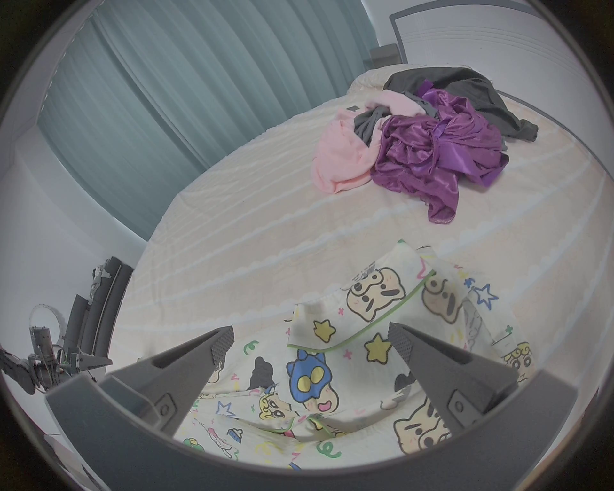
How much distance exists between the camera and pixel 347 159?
0.832ft

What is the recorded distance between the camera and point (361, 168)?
0.241m

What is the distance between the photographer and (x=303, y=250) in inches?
9.07

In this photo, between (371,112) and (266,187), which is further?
(266,187)

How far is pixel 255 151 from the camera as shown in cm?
67.9

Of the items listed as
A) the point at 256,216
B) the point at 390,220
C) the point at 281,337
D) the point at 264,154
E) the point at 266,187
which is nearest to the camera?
the point at 281,337

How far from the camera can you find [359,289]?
0.154m

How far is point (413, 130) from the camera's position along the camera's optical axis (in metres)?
0.175

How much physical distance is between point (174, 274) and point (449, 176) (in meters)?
0.612

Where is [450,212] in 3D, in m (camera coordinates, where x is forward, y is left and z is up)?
(0.158, -0.173, 0.041)

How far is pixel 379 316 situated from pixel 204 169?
5.525 feet

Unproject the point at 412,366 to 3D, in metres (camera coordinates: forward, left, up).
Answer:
(0.062, -0.052, -0.059)

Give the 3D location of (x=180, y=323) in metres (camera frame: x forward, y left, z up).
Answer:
(0.255, 0.243, -0.149)

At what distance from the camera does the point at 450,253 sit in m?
0.144

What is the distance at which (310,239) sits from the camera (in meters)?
0.236

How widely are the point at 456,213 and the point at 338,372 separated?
0.727 ft

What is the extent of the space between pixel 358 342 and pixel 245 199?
1.325 ft

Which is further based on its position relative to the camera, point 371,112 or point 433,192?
point 371,112

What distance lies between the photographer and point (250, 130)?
1.118 metres

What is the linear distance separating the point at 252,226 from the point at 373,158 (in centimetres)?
25.0

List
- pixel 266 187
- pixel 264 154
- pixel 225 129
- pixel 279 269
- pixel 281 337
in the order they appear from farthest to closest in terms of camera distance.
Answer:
pixel 225 129, pixel 264 154, pixel 266 187, pixel 279 269, pixel 281 337

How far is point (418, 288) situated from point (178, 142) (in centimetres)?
174.2
